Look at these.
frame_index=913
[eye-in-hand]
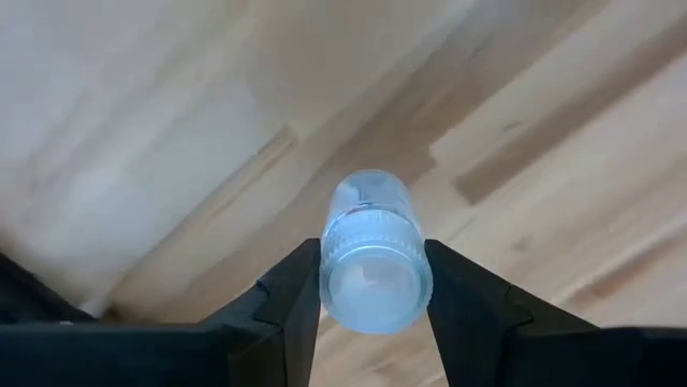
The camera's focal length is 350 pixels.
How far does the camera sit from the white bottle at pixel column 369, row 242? Approx. 9.2 cm
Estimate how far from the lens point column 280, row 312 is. Approx. 6.2 cm
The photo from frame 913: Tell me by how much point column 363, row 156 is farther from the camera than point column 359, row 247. Approx. 8.9 cm
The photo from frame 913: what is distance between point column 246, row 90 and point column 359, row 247 Approx. 11.4 cm
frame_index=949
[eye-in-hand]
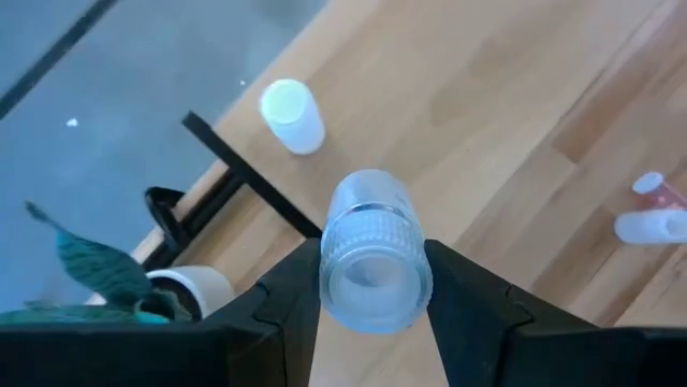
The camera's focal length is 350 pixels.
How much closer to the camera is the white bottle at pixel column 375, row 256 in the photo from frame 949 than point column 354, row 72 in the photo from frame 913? 7.5 cm
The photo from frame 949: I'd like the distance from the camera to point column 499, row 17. Approx. 26.1 cm
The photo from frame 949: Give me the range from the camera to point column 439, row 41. Approx. 26.3 cm
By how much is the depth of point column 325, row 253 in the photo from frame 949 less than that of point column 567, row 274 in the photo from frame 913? 11.0 cm
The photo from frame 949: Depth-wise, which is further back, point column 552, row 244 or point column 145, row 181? Point column 145, row 181
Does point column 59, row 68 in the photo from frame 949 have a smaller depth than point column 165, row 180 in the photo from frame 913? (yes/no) No
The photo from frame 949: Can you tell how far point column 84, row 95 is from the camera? Approx. 138.9 cm
